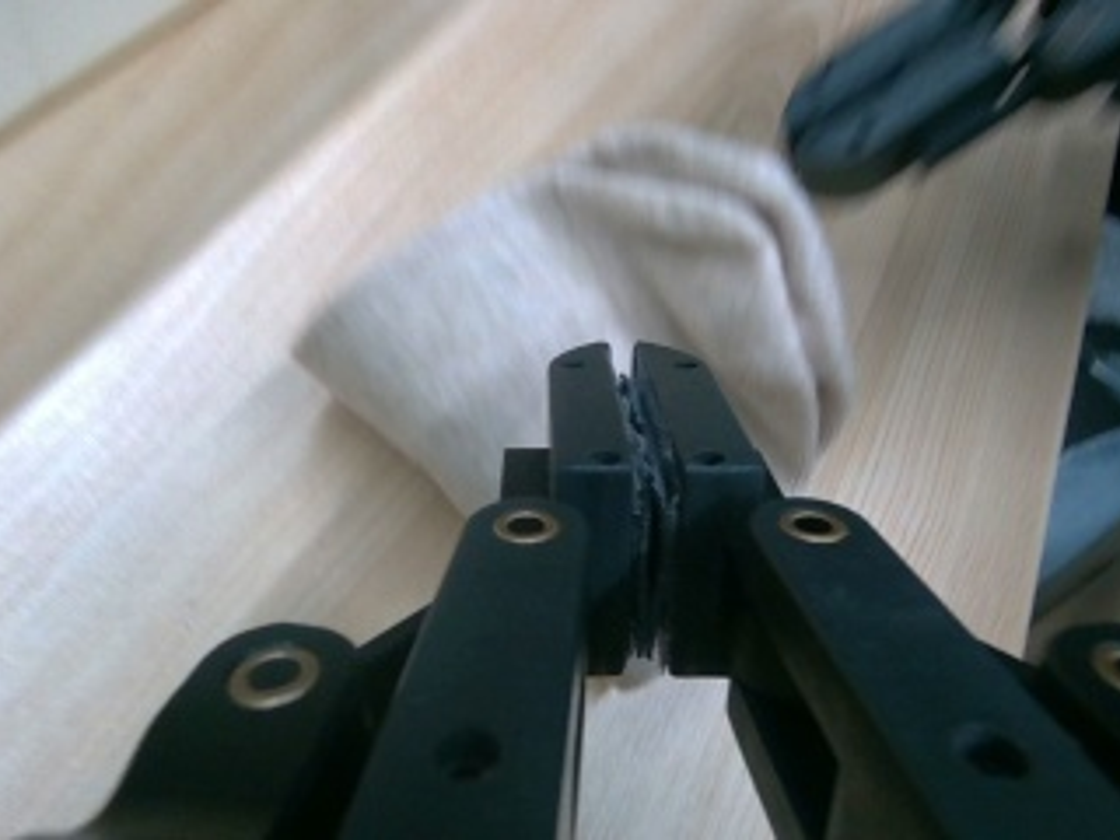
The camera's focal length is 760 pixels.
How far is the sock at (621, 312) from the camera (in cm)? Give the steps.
Real size ≈ 8.6 cm
Opposite edges: (294, 344), (838, 292)
Apparent size = √((838 - 294)² + (344 - 292)²) = 546 px
Depth = focal length × real size / apparent size = 760 × 8.6 / 546 = 12.0 cm
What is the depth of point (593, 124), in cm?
19.9
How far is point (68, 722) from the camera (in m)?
0.115
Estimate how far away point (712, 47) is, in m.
0.226
